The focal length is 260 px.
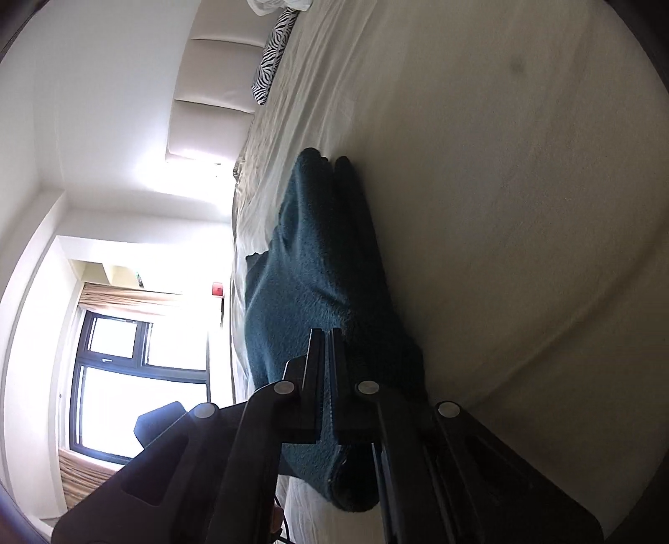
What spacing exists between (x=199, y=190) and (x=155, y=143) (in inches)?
26.93

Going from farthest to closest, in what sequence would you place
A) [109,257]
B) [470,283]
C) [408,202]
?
[109,257], [408,202], [470,283]

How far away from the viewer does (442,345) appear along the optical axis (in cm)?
14.3

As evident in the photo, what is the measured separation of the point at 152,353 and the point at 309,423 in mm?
3186

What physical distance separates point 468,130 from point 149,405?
3125 millimetres

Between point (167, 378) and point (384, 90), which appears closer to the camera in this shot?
point (384, 90)

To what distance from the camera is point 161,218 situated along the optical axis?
91.48 inches

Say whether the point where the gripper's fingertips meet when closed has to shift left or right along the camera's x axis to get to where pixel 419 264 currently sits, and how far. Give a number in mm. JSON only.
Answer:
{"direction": "right", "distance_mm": 59}

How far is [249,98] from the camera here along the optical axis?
4.892ft

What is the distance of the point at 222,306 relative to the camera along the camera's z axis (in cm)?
289.6

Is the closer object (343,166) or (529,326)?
(529,326)

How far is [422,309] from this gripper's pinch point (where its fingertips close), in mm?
69

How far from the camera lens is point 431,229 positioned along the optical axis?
0.529 ft

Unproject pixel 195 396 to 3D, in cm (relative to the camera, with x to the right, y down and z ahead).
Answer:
(-148.2, 140.2, 232.7)

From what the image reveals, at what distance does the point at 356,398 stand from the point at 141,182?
9.171ft

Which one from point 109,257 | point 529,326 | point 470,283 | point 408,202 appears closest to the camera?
point 529,326

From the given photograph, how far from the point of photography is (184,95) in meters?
1.371

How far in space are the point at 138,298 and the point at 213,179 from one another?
1689 millimetres

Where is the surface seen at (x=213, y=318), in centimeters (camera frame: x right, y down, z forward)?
(-139.9, 58.8, 285.5)

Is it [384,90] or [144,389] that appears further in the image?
[144,389]

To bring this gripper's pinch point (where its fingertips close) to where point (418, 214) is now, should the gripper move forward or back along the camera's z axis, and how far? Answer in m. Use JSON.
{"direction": "forward", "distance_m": 0.044}

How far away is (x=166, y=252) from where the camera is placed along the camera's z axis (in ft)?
7.453

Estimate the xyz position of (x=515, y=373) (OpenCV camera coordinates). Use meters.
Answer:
(0.091, 0.051, 0.096)

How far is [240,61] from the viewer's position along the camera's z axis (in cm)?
123.9

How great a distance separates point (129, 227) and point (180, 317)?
122.1 centimetres

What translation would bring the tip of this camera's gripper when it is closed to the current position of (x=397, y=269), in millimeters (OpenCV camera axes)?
(49, -36, 59)

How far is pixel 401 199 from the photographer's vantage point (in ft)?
0.630
